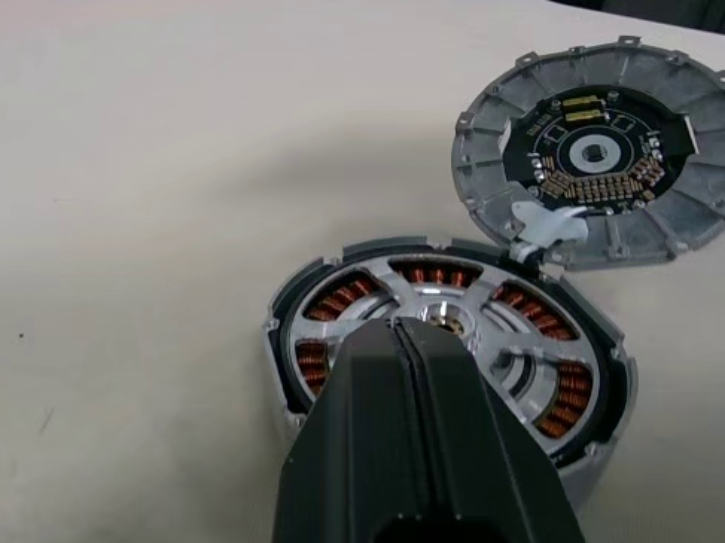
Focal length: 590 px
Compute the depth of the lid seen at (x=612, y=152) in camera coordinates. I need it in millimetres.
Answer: 167
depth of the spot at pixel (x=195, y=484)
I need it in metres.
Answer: 0.134
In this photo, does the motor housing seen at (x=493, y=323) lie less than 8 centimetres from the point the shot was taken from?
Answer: nope
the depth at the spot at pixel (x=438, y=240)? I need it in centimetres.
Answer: 16.5
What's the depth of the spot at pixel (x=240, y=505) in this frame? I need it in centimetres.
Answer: 13.0
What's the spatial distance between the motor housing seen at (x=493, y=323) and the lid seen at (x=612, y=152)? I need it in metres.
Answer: 0.065
